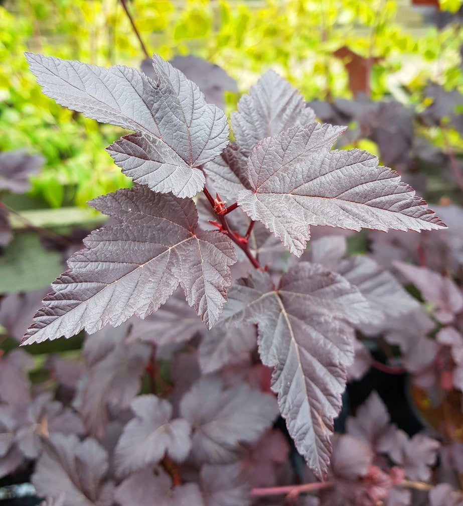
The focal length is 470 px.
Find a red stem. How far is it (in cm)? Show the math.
Position in the image: (290, 489)
Edge pixels: (251, 493), (331, 484)
Apparent size = √((331 − 251)² + (493 − 484)²) = 81 px
Real size ≈ 4.5 cm
Distance = focal length × real size / apparent size = 470 × 4.5 / 81 = 26.1 cm
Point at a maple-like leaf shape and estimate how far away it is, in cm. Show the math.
Position in the image: (138, 266)
Edge pixels: (24, 336), (216, 231)
Apparent size = √((216 − 24)² + (336 − 231)²) = 219 px
Real size ≈ 7.5 cm
Distance = focal length × real size / apparent size = 470 × 7.5 / 219 = 16.1 cm
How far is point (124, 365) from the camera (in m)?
0.256
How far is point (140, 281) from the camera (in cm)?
16.1
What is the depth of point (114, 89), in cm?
16.0
